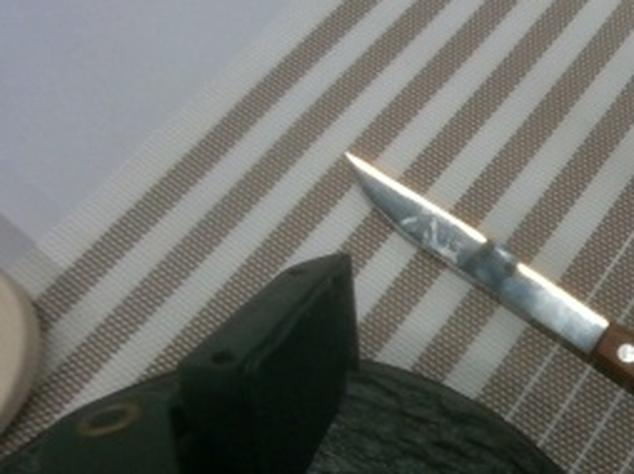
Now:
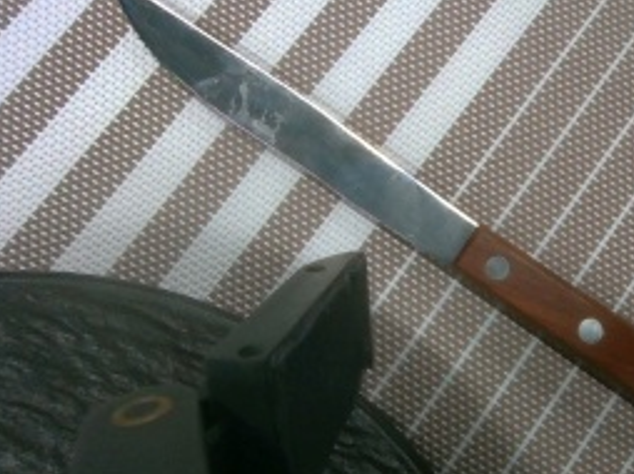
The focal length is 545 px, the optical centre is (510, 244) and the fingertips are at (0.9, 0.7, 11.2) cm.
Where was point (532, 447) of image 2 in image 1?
out of view
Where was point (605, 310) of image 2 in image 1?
out of view
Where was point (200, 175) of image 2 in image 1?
[398, 287]
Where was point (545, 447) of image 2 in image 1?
out of view
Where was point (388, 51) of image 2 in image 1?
[528, 200]
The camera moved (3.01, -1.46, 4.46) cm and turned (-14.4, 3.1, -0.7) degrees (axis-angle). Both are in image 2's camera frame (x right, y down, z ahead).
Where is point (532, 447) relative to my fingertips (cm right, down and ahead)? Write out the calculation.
Same point in image 1: out of view, so can't triangulate
Depth ≈ 13.6 cm
Right of the camera = (x - centre x) · depth / focal length = (532 - 510) · 13.6 / 545 = 0.5 cm
Down from the camera = (y - centre y) · depth / focal length = (447 - 244) · 13.6 / 545 = 5.1 cm
Offset = (right, down, depth) - fingertips = (0.5, 5.1, 13.6) - (0.9, 0.7, 11.2) = (-0.4, 4.4, 2.4) cm
Between the fingers? no
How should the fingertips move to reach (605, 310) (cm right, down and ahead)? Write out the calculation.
Same point in image 1: out of view, so can't triangulate
Depth ≈ 13.2 cm
Right of the camera = (x - centre x) · depth / focal length = (605 - 510) · 13.2 / 545 = 2.3 cm
Down from the camera = (y - centre y) · depth / focal length = (310 - 244) · 13.2 / 545 = 1.6 cm
Offset = (right, down, depth) - fingertips = (2.3, 1.6, 13.2) - (0.9, 0.7, 11.2) = (1.4, 0.9, 2.0) cm
Between the fingers? no
